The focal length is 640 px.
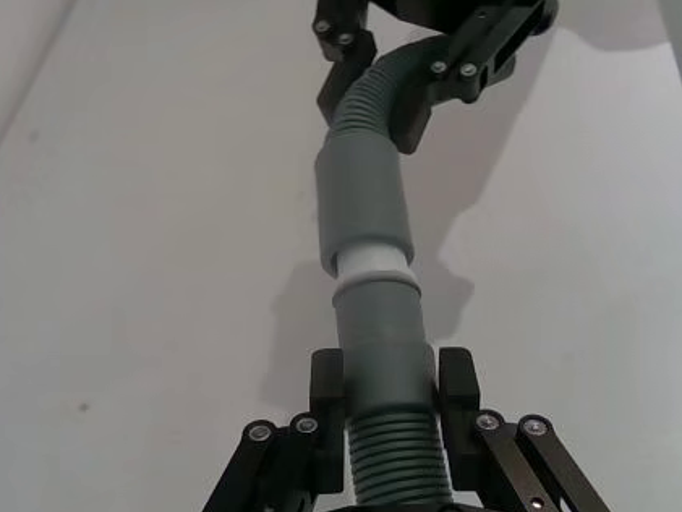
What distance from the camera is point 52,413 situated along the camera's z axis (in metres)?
0.32

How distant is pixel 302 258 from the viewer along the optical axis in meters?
0.36

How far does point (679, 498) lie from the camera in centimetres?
23.1

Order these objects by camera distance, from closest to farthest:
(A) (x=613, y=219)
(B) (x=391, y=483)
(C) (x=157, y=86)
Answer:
(B) (x=391, y=483)
(A) (x=613, y=219)
(C) (x=157, y=86)

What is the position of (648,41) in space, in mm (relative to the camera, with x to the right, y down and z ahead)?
(219, -152, 451)

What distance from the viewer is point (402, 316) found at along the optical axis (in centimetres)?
17.3

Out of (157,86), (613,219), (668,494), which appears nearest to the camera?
(668,494)

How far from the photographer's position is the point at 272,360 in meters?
0.32

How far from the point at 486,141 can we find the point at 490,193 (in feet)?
0.17

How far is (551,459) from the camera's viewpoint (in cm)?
13.5

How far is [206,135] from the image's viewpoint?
1.557 feet

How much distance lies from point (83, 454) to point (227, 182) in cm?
19.8

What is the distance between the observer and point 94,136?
0.50m

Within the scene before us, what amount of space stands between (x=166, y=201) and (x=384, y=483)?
0.32m

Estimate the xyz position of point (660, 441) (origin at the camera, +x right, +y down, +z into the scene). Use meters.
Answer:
(0.130, 0.075, 0.248)

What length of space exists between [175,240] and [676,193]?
11.40 inches

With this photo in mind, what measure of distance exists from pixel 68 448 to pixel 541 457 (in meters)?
0.24

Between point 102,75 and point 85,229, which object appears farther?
point 102,75

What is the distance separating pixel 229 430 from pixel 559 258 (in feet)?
0.61

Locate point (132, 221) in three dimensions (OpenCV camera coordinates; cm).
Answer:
(-13.3, -2.2, 41.5)

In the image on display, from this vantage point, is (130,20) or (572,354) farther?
(130,20)

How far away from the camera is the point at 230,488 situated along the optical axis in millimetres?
133

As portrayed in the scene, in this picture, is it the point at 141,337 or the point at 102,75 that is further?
the point at 102,75
